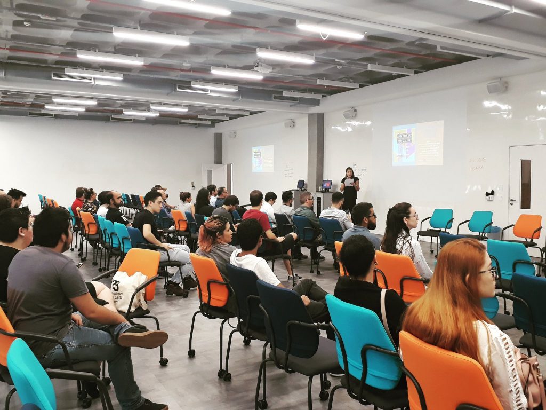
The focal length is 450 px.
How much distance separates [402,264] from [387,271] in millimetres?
196

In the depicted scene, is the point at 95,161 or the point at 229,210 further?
the point at 95,161

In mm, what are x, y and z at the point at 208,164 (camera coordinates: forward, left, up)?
(18422, 2654, 1649)

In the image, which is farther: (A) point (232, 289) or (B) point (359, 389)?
(A) point (232, 289)

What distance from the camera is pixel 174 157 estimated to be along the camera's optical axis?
709 inches

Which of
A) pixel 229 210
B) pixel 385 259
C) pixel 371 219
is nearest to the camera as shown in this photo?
pixel 385 259

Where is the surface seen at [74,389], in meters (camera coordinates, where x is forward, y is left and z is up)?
(3.08, 1.36, -1.27)

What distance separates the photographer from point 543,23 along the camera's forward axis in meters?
6.62

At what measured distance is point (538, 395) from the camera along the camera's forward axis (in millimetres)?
1727

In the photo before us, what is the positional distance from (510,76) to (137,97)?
812 centimetres

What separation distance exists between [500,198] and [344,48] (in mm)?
4129

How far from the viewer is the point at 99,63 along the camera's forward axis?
9516 millimetres

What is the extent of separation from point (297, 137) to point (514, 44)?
8.16 metres

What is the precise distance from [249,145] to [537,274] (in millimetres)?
12528

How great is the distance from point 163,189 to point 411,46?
5.87 m

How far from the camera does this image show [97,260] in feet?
25.6

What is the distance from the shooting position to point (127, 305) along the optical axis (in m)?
3.30

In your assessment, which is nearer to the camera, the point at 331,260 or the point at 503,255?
the point at 503,255

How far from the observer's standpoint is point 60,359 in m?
2.45

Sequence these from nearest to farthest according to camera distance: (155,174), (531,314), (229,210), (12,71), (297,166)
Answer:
1. (531,314)
2. (229,210)
3. (12,71)
4. (297,166)
5. (155,174)

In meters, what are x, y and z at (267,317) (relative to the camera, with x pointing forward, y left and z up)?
(2.63, 0.03, -0.66)

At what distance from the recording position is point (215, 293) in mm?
3441

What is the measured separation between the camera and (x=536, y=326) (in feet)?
9.32
